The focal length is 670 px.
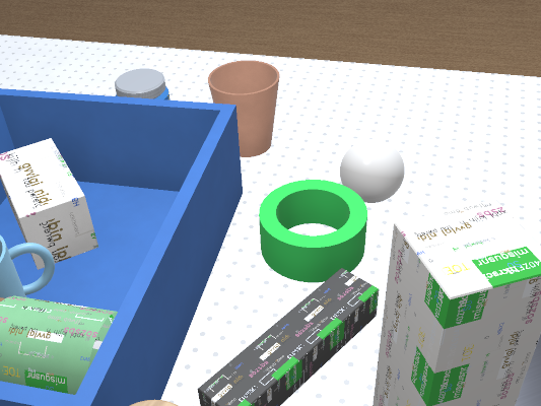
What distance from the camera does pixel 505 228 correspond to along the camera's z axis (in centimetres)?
40.3

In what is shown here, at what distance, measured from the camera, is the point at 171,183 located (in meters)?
0.800

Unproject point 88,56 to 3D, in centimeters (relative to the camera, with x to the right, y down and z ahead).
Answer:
(-30.2, -24.4, 111.1)

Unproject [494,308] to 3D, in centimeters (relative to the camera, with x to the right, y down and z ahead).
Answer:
(12.4, 5.9, 37.8)

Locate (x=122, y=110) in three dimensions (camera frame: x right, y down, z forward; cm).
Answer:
(-16.6, -10.4, 74.8)

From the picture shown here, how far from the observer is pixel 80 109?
759 mm

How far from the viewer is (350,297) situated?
612 mm

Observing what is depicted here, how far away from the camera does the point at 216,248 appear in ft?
2.330

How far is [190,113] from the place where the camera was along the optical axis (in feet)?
2.401

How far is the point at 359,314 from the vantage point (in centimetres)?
61.1

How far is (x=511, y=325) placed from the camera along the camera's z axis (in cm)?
39.3

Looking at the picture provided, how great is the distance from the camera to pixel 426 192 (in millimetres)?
792
